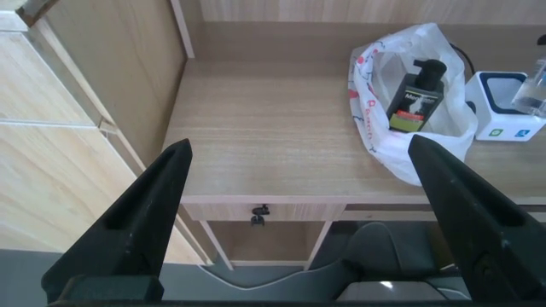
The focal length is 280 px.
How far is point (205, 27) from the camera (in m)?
0.65
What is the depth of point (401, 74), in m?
0.57
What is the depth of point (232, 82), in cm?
55.2
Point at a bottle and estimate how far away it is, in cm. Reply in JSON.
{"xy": [418, 99], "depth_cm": 42.6}
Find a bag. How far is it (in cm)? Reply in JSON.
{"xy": [381, 60], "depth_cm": 56.2}
